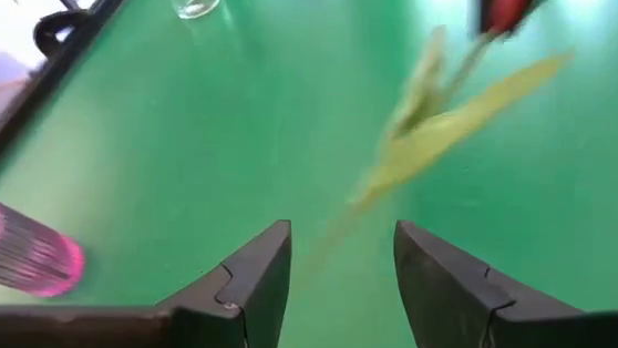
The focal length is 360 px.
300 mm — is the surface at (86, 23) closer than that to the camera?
nope
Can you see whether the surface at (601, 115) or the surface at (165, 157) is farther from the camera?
the surface at (165, 157)
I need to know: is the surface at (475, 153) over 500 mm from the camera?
nope
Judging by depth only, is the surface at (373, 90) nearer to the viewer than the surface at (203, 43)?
yep
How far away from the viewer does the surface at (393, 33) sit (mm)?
317 mm
